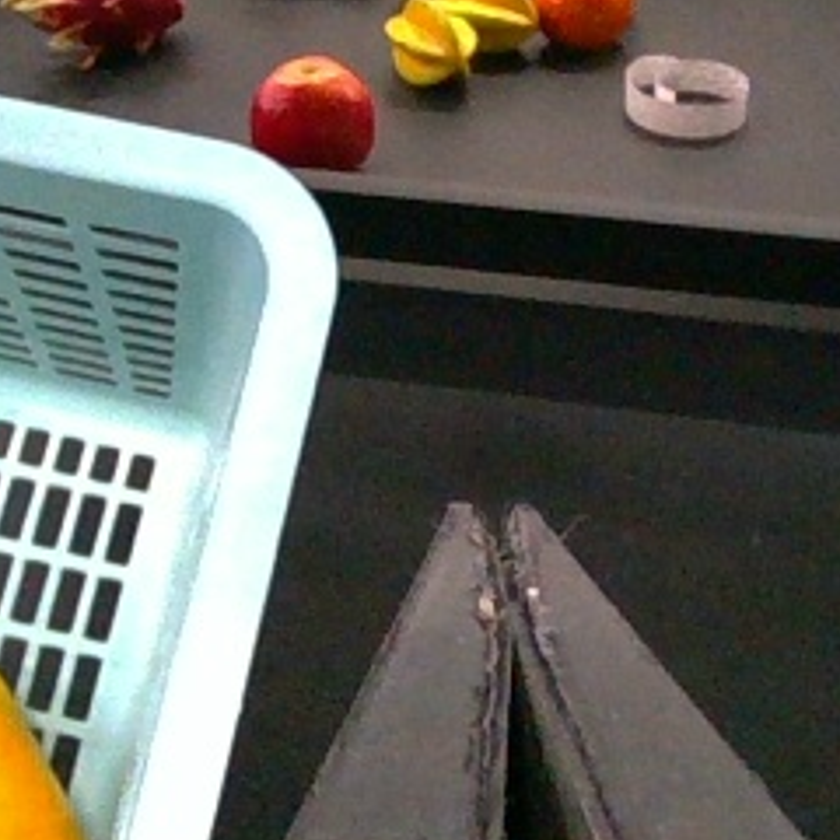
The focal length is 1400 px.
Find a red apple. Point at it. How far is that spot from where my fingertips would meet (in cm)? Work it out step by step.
Where the fingertips would meet: at (452, 541), depth ≈ 10.0 cm
Red apple: at (316, 106), depth ≈ 104.6 cm
Ahead = object depth - fingertip depth = 104.6 - 10.0 = 94.6 cm
Right of the fingertips ≈ -2.7 cm
Down from the fingertips ≈ -11.4 cm
Straight-line distance = √(ahead² + right² + down²) = √(94.6² + (-2.7)² + (-11.4)²) = 95.3 cm
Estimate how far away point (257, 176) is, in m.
0.371
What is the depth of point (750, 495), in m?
0.733
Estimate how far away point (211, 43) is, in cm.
128.3
